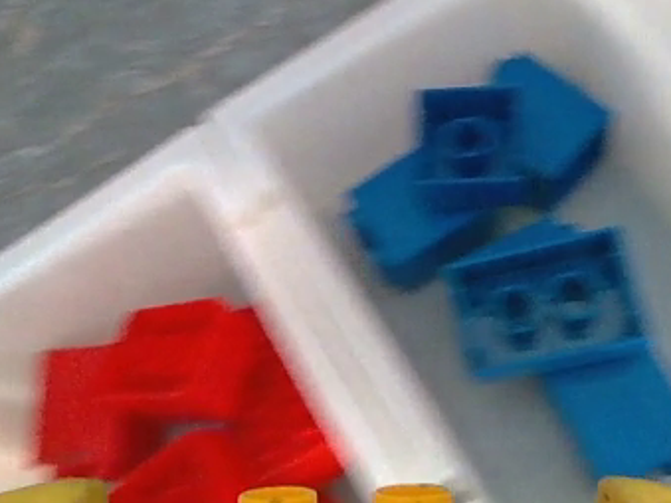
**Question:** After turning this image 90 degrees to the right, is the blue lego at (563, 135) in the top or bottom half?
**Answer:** bottom

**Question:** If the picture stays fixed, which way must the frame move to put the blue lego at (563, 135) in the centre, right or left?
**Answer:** right

